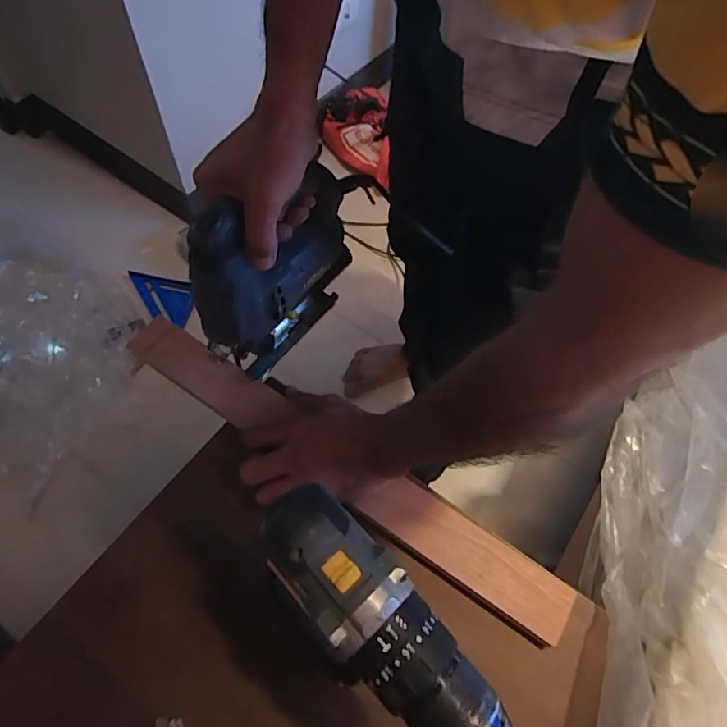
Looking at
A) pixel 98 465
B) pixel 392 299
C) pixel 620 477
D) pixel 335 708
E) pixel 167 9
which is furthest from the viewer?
pixel 392 299

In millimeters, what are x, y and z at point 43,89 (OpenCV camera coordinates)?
(-877, -751, 1355)

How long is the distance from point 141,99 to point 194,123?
0.60 meters

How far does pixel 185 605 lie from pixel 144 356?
0.25m

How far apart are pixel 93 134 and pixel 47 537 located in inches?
44.79

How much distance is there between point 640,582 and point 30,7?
1.73 m

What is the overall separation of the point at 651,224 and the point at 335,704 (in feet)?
1.40

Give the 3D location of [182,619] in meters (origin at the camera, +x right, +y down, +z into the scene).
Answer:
(-0.157, 0.222, 0.427)

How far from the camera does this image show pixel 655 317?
0.19 m

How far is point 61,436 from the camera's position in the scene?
1001mm

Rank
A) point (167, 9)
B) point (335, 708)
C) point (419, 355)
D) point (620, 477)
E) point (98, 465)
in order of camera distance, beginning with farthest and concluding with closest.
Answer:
point (98, 465) → point (167, 9) → point (419, 355) → point (620, 477) → point (335, 708)

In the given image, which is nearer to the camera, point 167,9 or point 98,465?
point 167,9

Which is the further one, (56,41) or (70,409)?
(56,41)

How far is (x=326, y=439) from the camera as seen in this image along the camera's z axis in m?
0.43

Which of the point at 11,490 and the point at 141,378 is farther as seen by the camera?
the point at 141,378

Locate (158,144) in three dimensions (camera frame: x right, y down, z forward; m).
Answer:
(-0.602, -0.645, 1.452)

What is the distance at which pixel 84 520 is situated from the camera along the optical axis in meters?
0.93

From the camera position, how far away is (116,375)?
3.389ft

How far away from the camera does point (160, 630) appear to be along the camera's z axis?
1.372ft

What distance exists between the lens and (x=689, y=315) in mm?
183

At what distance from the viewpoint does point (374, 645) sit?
0.24 m

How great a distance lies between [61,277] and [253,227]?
1084 mm

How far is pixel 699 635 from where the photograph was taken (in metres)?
0.38
